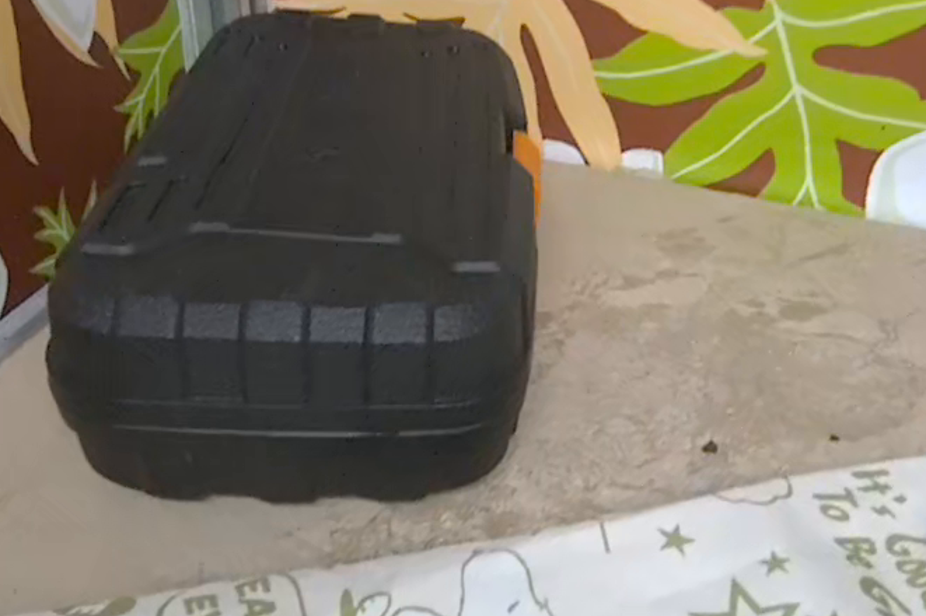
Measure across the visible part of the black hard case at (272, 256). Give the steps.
Physical size ≈ 13.4 cm
Opposite edges: (69, 251), (534, 264)
Size in the image = √((534 − 69)² + (264 − 251)²) = 465 px
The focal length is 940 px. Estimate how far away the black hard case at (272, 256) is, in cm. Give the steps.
Distance = focal length × physical size ÷ size in the image = 940 × 13.4 ÷ 465 = 27.1 cm
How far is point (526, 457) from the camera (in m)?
0.31
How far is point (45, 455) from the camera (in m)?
0.29
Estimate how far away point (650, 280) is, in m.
0.41
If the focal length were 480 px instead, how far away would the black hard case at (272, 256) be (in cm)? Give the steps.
Distance = focal length × physical size ÷ size in the image = 480 × 13.4 ÷ 465 = 13.8 cm
